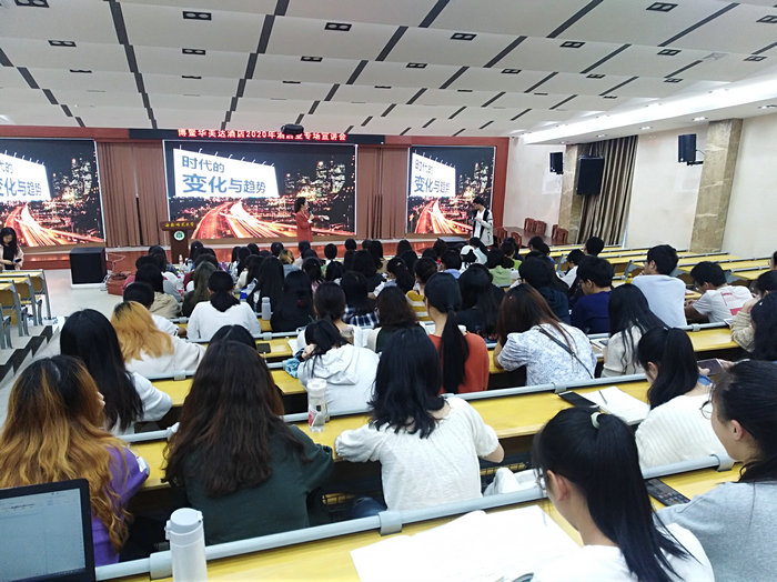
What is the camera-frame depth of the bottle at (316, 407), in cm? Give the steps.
Opposite edges: (316, 377), (319, 431)
Physical size across the line of sight ≈ 19.8 cm
Size in the image = √((319 - 316)² + (431 - 377)²) = 54 px
Focal length ≈ 580 px
Depth = focal length × physical size / size in the image = 580 × 19.8 / 54 = 212.7 cm
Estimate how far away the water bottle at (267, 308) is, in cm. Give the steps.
Opposite edges: (266, 296), (266, 320)
Physical size across the line of sight ≈ 18.0 cm
Size in the image = 320 - 296 = 24 px
Depth = focal length × physical size / size in the image = 580 × 18.0 / 24 = 435.0 cm
